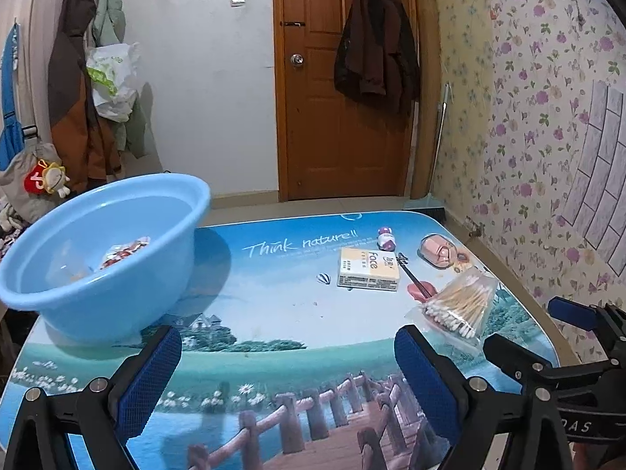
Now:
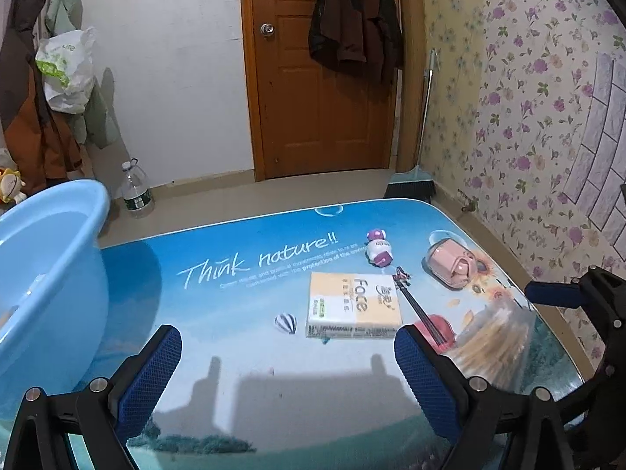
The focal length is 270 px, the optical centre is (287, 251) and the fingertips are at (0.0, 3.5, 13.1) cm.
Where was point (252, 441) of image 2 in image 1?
[303, 342]
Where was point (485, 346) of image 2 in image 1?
[457, 297]
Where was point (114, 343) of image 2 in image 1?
[196, 289]
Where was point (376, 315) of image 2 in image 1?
[383, 271]
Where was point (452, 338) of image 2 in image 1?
[436, 295]
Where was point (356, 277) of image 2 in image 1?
[371, 251]
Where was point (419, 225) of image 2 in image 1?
[418, 229]
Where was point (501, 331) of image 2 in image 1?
[469, 289]
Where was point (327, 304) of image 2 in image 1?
[352, 263]
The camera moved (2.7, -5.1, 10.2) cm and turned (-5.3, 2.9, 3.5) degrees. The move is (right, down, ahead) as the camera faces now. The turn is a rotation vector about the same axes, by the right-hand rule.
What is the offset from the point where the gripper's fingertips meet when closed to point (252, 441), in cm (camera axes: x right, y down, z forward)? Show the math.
Same point in image 1: (303, 342)
Lens distortion: too large to triangulate
Depth by eye ≈ 12.3 cm
Right of the camera ≈ -2.0 cm
Down from the camera ≈ 10.7 cm
From the fingertips = (right, down, depth) - fingertips = (-2.0, 10.7, 12.3) - (0.0, 3.5, 13.1) = (-2.0, 7.2, -0.8) cm
Between the fingers? no
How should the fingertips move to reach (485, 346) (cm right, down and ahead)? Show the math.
Same point in image 1: (457, 297)
Lens distortion: too large to triangulate
Depth by eye ≈ 13.6 cm
Right of the camera ≈ 13.4 cm
Down from the camera ≈ 6.4 cm
From the fingertips = (right, down, depth) - fingertips = (13.4, 6.4, 13.6) - (0.0, 3.5, 13.1) = (13.4, 2.9, 0.5) cm
Between the fingers? no
